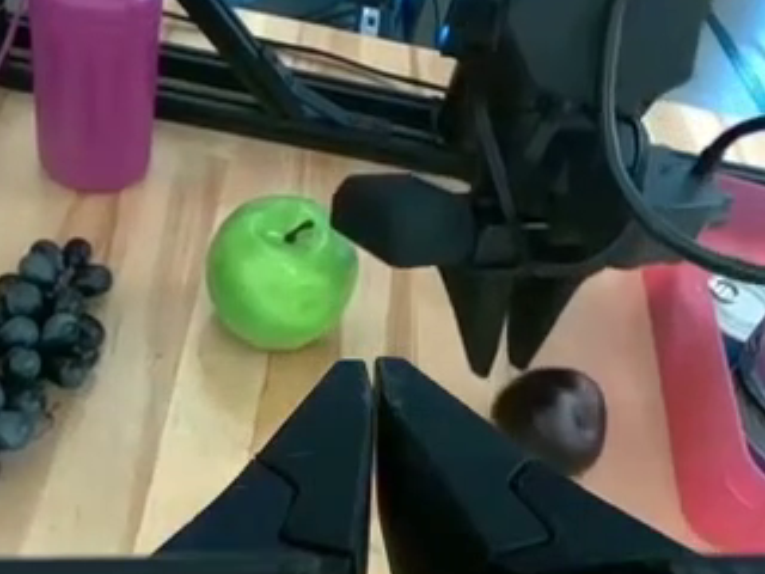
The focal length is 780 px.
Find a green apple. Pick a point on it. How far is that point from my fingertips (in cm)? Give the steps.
Where the fingertips would meet: at (386, 401), depth: about 10.9 cm
Green apple: at (280, 266), depth: about 38.8 cm
Ahead = object depth - fingertip depth = 38.8 - 10.9 = 27.9 cm
Right of the fingertips: about -2.6 cm
Down from the fingertips: about -1.9 cm
Total distance = sqrt(ahead^2 + right^2 + down^2) = sqrt(27.9^2 + (-2.6)^2 + (-1.9)^2) = 28.1 cm
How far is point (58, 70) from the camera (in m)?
0.43
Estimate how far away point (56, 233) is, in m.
0.46
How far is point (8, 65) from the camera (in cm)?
54.4
